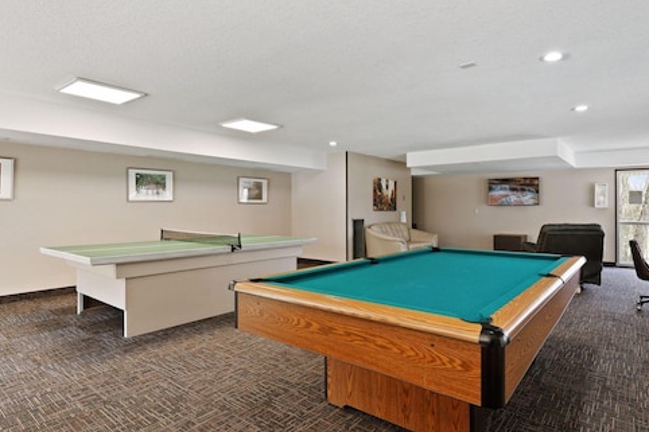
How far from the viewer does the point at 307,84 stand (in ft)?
12.3

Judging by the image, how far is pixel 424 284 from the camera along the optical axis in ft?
7.40

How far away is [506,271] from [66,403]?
3.14 m

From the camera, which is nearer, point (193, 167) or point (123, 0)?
point (123, 0)

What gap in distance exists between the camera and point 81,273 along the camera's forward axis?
454cm

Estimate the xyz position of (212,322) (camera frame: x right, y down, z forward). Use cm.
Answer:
(-126, 120, 437)

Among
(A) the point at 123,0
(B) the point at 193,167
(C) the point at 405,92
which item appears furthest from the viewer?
(B) the point at 193,167

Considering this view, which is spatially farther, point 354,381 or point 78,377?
point 78,377

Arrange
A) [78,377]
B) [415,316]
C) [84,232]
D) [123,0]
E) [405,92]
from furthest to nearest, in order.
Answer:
[84,232]
[405,92]
[78,377]
[123,0]
[415,316]

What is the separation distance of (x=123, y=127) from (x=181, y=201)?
2.07 m

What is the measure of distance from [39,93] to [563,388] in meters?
5.49

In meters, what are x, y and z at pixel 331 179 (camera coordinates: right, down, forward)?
(0.18, -0.79, 8.28)

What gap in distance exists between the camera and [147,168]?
650 cm

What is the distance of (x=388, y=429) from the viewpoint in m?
2.18

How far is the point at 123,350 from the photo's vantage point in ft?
11.5

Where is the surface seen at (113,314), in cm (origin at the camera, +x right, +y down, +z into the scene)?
(-253, 118, 471)

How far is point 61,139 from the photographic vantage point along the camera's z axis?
473 cm

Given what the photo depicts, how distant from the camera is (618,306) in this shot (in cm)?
468

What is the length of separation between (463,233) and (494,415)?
7.82 metres

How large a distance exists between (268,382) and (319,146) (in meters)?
5.27

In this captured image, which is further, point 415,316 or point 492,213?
point 492,213

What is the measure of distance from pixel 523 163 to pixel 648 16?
17.6ft

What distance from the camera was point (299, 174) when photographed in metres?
8.90
